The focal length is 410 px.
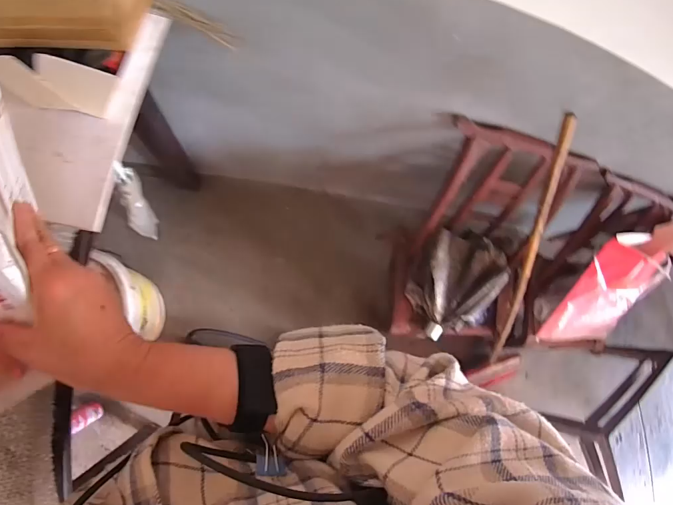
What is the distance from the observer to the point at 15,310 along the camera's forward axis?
0.207m

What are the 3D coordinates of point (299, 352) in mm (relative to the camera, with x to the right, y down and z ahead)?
(-25, 68, 273)

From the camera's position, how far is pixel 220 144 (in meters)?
1.089

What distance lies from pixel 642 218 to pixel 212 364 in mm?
1099

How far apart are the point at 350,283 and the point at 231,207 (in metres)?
0.457

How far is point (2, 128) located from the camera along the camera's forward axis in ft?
0.748

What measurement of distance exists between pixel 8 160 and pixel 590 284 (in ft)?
3.542

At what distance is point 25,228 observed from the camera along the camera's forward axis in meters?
0.226

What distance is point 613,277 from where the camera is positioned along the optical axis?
0.837 m

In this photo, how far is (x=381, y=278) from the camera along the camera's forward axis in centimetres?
131.1

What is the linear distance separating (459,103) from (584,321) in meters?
0.707

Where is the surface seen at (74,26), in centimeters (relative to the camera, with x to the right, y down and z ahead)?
(-26.1, -22.6, 30.5)

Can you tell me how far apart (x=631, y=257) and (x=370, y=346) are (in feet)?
2.727

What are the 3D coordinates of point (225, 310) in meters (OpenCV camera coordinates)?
(-0.351, 0.186, 1.271)

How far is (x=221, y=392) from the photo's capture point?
24.3cm

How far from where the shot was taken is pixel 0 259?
0.614 feet

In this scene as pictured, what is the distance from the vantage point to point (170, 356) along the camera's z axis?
0.243m
